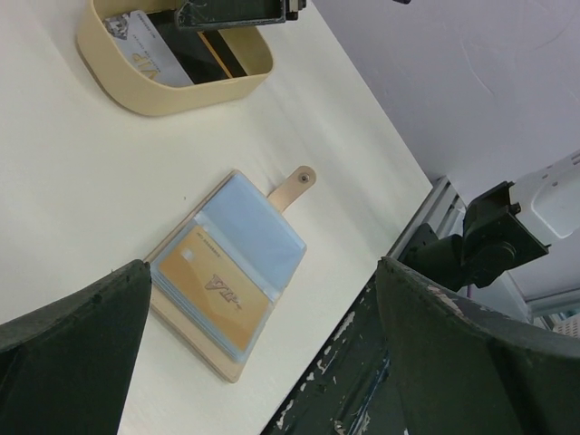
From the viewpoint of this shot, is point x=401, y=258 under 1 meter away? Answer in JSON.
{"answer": true}
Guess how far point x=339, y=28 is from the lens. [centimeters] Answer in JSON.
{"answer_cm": 74}
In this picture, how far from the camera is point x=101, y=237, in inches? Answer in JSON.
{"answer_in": 10}
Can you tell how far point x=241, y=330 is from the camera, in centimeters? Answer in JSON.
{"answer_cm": 28}
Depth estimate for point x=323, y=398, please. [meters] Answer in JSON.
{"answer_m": 0.32}
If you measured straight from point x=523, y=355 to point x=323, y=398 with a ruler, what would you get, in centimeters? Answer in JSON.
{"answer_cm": 29}
